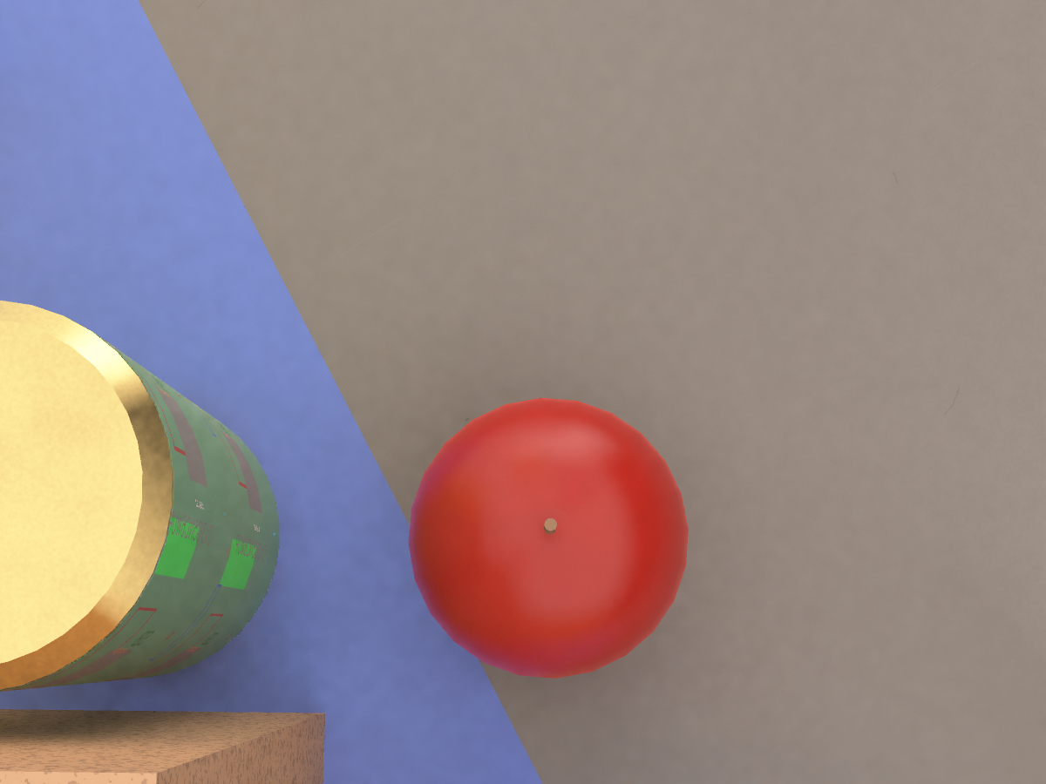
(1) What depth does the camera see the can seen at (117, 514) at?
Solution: 25.6 cm
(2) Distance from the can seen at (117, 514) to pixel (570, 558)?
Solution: 10.0 cm
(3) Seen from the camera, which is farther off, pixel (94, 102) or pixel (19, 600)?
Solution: pixel (94, 102)
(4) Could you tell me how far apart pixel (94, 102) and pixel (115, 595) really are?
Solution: 18.1 cm
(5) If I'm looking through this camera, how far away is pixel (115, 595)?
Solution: 25.5 cm
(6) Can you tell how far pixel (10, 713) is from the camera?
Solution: 34.9 cm
